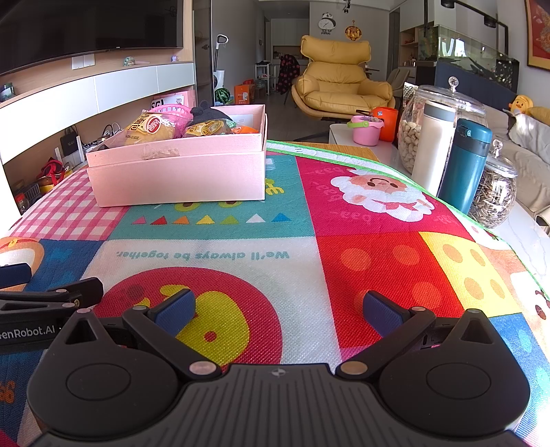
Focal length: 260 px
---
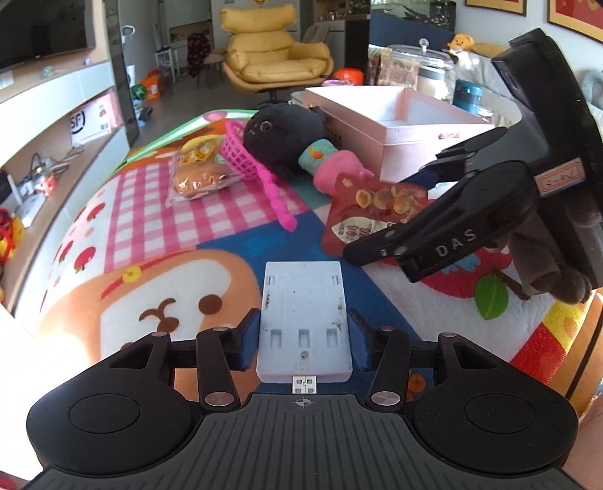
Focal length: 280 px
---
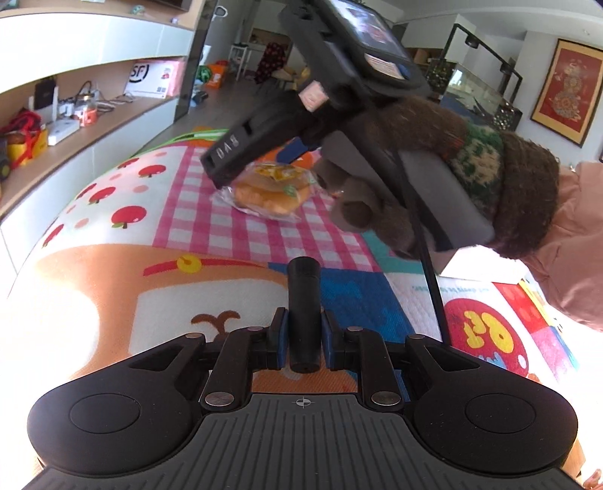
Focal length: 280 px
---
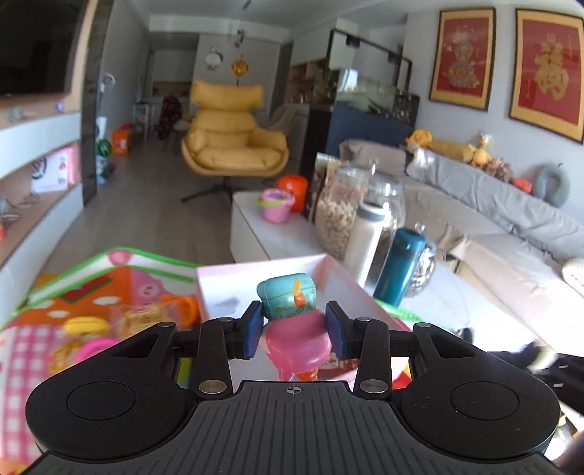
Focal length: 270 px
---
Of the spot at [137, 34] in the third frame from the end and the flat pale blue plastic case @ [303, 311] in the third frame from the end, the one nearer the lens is the flat pale blue plastic case @ [303, 311] in the third frame from the end.
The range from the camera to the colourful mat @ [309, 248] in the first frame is 0.193 meters.
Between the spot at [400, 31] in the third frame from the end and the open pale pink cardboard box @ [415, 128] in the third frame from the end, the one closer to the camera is the open pale pink cardboard box @ [415, 128] in the third frame from the end.
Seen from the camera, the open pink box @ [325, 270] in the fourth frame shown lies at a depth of 0.406 meters.
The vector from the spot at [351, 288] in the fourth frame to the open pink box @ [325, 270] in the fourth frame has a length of 0.061 meters.
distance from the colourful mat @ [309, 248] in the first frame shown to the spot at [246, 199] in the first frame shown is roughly 0.088 meters
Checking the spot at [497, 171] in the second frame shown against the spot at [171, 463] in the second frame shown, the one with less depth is the spot at [171, 463] in the second frame shown.
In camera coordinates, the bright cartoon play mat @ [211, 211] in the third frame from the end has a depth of 0.251 meters.
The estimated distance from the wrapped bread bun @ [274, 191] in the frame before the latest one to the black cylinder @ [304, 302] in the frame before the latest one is 0.121 meters.
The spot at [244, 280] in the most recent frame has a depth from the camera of 0.352 meters.
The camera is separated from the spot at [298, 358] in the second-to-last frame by 0.124 meters.
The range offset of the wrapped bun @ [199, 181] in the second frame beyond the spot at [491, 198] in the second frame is 0.142 meters.
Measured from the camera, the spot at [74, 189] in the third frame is 0.794 meters away.
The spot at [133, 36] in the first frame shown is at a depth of 1.017 meters.
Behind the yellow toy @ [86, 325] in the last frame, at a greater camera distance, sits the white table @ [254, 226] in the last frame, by 0.666 meters.
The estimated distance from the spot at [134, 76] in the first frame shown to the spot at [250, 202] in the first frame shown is 1.410 meters.
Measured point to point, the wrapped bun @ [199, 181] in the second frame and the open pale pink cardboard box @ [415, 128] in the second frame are 0.214 meters apart.
